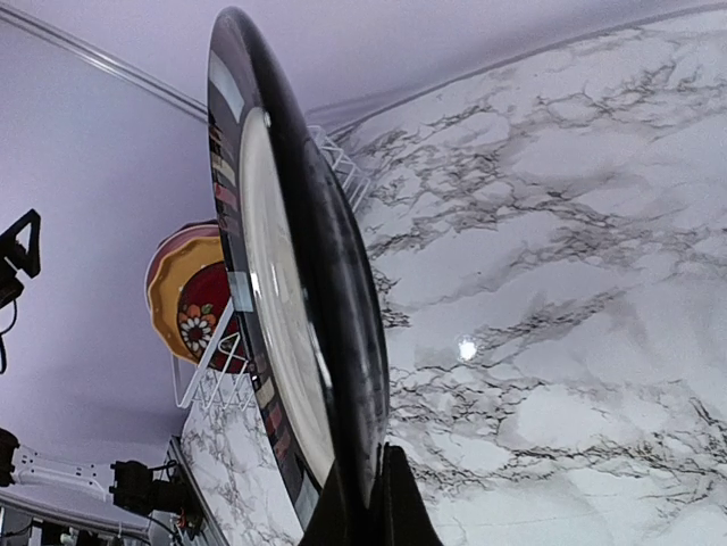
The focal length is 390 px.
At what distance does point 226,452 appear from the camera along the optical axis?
0.56 meters

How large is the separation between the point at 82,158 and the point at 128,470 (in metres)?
0.64

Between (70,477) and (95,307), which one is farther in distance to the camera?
(95,307)

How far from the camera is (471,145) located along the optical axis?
0.40 m

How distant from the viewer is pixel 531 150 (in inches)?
12.89

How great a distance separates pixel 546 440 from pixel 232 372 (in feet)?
1.34

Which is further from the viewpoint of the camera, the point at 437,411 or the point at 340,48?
the point at 340,48

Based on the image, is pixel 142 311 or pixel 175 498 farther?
pixel 142 311

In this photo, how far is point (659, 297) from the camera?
0.646ft

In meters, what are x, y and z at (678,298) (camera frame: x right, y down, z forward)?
(0.202, 0.018, 0.186)

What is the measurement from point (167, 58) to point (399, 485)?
0.85 m

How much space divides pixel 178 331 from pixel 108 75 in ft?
2.16

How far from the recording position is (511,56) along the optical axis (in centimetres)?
39.3

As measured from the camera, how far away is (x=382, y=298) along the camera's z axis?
414 mm

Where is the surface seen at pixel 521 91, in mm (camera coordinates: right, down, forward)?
(179, -190, 363)

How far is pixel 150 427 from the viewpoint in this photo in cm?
78.3

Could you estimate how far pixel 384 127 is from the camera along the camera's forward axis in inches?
22.24
